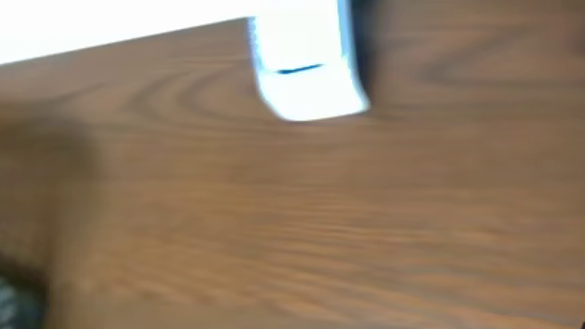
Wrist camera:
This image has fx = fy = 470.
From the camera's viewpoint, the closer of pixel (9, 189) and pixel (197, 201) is pixel (197, 201).
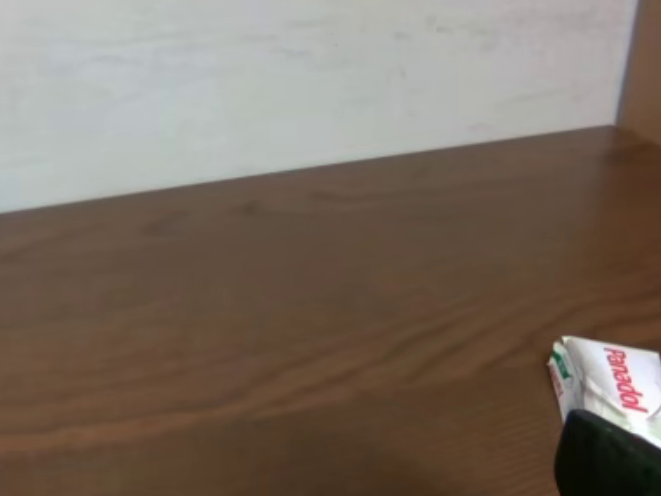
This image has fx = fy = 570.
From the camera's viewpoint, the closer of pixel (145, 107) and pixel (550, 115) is pixel (145, 107).
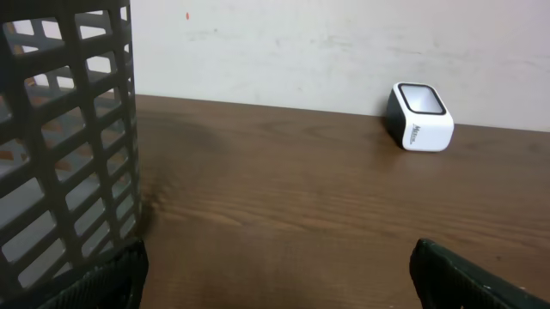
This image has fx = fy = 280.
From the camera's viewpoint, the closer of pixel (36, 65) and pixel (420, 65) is pixel (36, 65).
